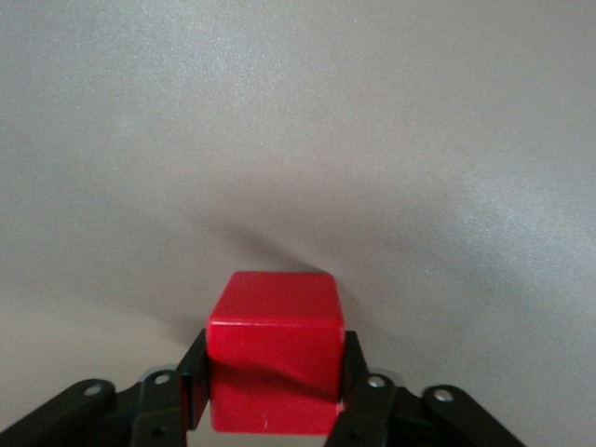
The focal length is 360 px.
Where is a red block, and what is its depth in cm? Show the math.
Location: (276, 323)
Endpoints: (208, 351), (342, 355)
Apparent size = √((342 - 208)² + (355 - 351)²) = 134 px
Actual size ≈ 4.7 cm
Distance from the camera = focal length · actual size / apparent size = 360 · 4.7 / 134 = 12.6 cm
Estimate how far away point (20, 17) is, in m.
0.151
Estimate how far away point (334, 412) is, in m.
0.130
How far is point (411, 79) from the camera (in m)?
0.153
